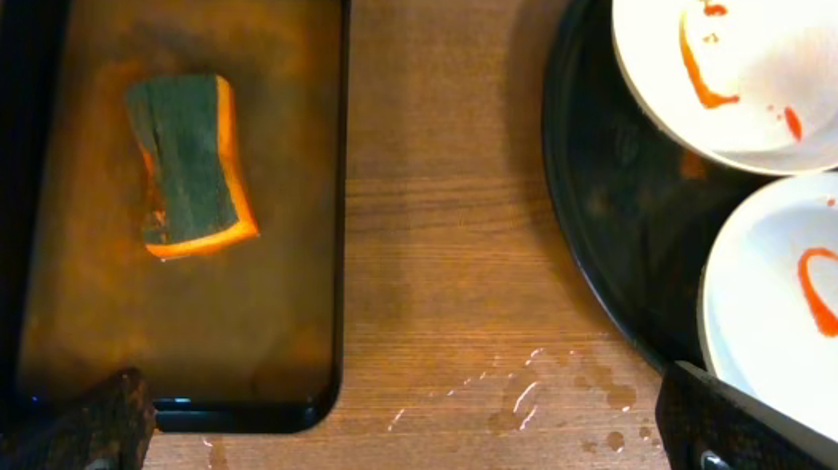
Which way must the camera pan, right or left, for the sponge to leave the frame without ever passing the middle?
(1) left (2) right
(2)
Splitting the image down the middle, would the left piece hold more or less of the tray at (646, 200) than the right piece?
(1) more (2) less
(2)
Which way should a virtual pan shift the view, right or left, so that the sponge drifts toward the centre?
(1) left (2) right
(1)
